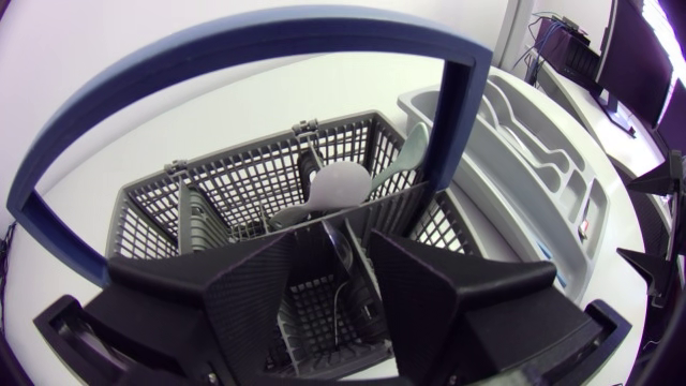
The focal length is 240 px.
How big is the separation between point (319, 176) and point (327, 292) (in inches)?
4.80

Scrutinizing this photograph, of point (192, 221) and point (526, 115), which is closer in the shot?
point (192, 221)

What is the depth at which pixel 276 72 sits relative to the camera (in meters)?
0.465

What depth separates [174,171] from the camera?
0.488 ft

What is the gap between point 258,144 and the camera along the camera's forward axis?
163 millimetres

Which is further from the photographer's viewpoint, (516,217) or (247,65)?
(247,65)

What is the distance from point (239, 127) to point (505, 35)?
2.351 feet

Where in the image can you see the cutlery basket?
(247, 176)

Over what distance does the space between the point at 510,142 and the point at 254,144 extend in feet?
1.187

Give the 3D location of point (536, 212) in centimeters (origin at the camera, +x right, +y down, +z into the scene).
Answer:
(26.4, 4.9, 23.1)

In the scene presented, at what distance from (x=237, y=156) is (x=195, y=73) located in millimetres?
121

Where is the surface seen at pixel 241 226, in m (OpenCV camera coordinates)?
(-0.084, 0.048, 0.211)

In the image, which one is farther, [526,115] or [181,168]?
[526,115]

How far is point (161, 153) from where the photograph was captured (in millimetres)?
324

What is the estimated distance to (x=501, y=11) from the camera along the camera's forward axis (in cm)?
67.9

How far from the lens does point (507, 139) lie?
0.306 metres

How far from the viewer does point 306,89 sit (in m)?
0.416

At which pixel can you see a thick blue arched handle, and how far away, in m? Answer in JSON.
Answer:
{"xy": [247, 48], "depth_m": 0.046}

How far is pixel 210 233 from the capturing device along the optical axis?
6.30 inches
